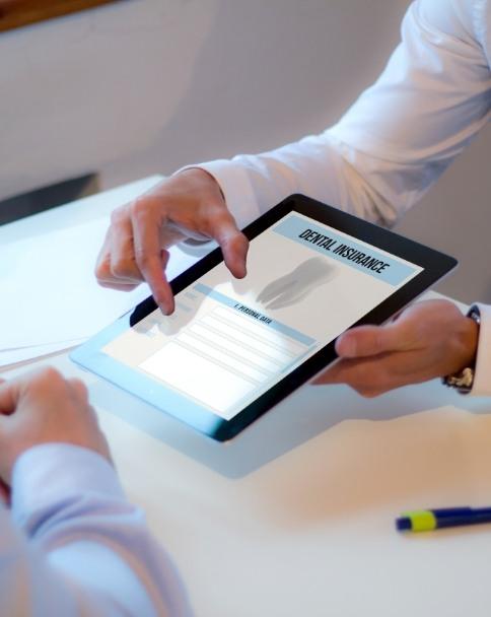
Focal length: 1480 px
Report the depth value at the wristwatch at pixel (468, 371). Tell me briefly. Maybe 1137 mm.
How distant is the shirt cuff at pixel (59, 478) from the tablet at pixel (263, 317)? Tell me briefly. They're about 254 mm apart.
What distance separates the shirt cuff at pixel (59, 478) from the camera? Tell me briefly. Roughly 912 mm from the viewpoint.
